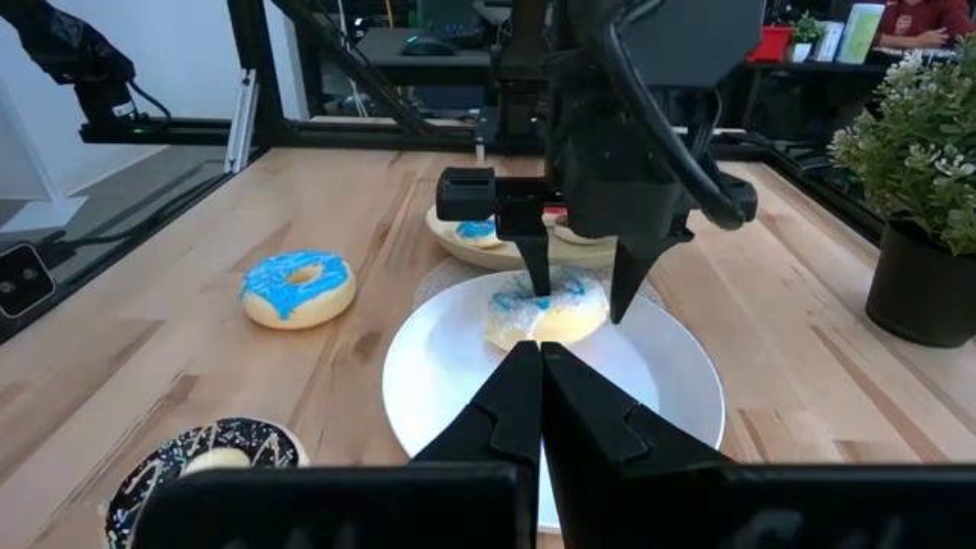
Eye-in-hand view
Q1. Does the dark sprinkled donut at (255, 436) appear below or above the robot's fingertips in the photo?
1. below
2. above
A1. 1

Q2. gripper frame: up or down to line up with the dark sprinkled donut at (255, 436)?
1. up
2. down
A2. 2

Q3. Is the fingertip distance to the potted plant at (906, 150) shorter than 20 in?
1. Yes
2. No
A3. 1

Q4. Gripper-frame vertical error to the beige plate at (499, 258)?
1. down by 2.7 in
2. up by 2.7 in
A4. 1

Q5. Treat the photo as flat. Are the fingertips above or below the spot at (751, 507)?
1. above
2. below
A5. 1

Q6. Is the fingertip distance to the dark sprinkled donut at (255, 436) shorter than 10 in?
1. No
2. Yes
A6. 2

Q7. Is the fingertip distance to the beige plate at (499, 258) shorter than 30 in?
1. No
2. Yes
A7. 2

